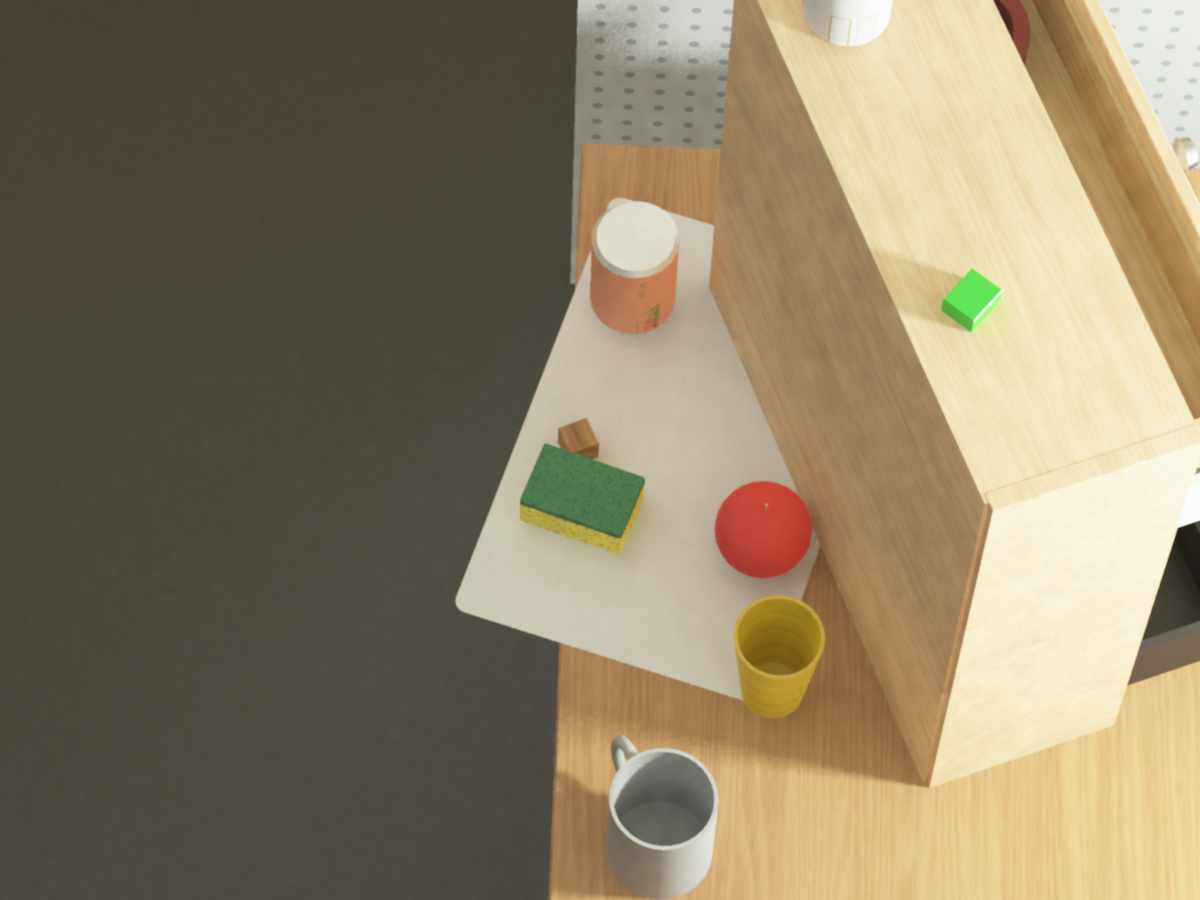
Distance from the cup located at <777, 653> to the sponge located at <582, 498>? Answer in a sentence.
The actual distance between the sponge located at <582, 498> and the cup located at <777, 653> is close to 21 cm.

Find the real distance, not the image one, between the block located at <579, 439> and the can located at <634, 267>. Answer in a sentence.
As the crow flies, the block located at <579, 439> to the can located at <634, 267> is 15 cm.

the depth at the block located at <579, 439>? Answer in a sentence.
The z-distance from the camera to the block located at <579, 439> is 368 cm.

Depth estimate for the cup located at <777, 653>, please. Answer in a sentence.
The z-distance from the camera to the cup located at <777, 653> is 361 cm.

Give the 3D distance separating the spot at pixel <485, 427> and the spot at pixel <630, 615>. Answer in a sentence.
Between the spot at pixel <485, 427> and the spot at pixel <630, 615>, the distance is 92 cm.

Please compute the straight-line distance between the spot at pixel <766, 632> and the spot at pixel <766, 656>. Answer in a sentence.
The spot at pixel <766, 632> and the spot at pixel <766, 656> are 4 cm apart.

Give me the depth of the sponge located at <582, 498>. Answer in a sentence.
As far as I can tell, the sponge located at <582, 498> is 365 cm from the camera.

